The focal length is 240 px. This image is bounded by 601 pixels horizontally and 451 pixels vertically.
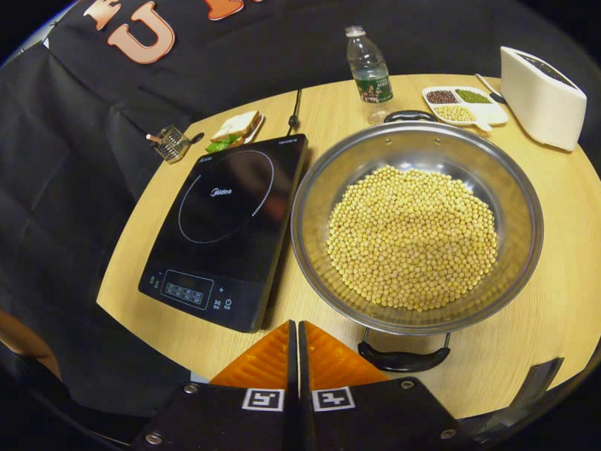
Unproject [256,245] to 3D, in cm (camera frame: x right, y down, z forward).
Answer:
(-5.2, 2.7, 27.2)

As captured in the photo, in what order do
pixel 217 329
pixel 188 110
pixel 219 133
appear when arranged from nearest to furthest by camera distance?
pixel 217 329
pixel 219 133
pixel 188 110

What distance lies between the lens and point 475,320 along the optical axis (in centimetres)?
12.1

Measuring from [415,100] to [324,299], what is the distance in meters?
0.470

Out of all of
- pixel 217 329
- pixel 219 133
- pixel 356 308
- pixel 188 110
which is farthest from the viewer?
pixel 188 110

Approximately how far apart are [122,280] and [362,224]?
1.691ft

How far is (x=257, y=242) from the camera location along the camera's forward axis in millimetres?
274

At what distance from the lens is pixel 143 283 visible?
1.007 feet

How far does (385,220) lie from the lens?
25.9cm

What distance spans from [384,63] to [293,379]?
16.62 inches

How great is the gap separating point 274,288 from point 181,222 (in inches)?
7.59

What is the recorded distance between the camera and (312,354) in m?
0.101

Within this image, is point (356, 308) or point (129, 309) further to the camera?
point (129, 309)

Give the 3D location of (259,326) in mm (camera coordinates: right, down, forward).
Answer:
(-43, 122, 228)

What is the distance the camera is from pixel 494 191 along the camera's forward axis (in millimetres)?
201

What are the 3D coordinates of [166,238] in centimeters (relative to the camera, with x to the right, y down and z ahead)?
(-21.7, 2.5, 34.0)

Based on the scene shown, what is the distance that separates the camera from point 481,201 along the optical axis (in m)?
0.215

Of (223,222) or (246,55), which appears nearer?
(223,222)

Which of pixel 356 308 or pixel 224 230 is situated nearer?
pixel 356 308

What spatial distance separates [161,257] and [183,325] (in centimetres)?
12.5

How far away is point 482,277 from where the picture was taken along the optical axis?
7.01 inches

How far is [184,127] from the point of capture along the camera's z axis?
73.6cm

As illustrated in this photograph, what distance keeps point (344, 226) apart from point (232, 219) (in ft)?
0.482
